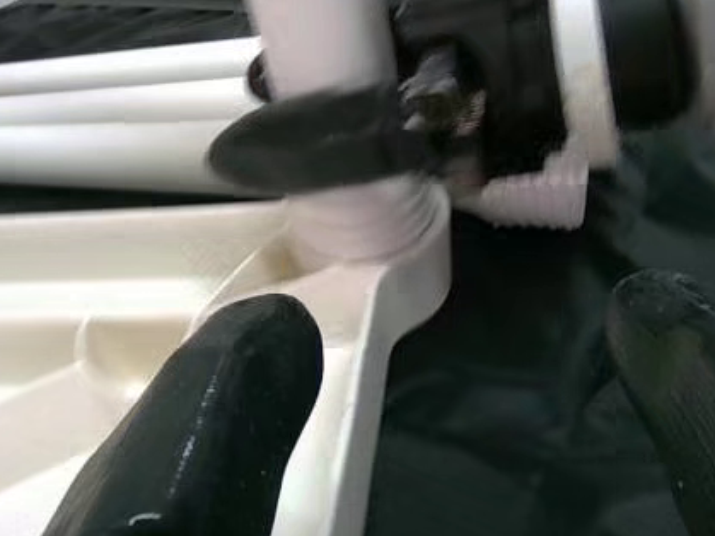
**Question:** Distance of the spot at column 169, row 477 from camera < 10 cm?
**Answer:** Yes

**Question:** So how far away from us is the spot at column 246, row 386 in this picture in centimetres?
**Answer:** 7.7 cm

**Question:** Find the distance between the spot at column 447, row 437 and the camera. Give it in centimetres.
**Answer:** 20.6 cm

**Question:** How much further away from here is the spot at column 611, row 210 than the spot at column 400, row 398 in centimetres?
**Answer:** 5.3 cm

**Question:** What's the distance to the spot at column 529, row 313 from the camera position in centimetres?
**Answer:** 23.9 cm

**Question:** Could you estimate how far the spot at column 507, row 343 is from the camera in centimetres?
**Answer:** 23.0 cm

